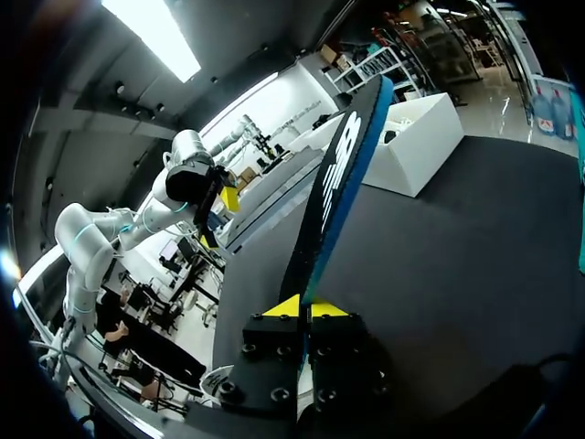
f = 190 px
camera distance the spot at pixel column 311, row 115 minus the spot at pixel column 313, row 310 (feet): 13.6
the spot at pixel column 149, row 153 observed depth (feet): 11.3
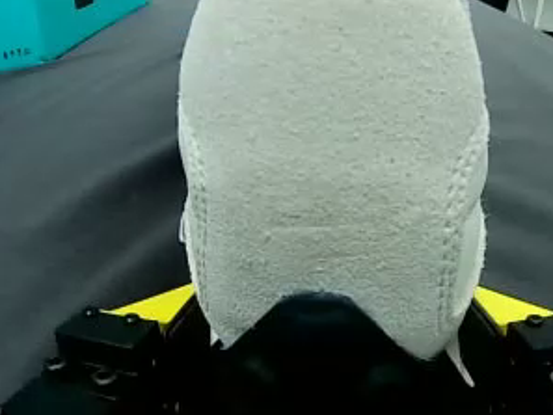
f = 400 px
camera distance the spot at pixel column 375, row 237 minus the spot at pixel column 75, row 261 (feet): -0.3
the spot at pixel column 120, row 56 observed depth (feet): 1.3
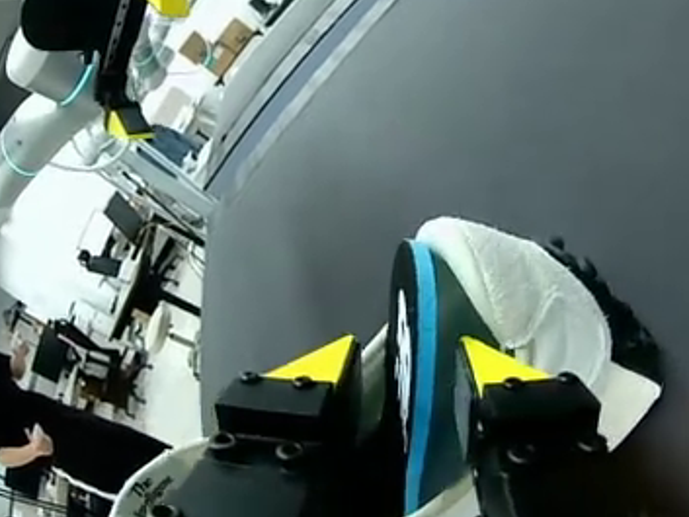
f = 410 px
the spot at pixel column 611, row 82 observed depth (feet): 0.7
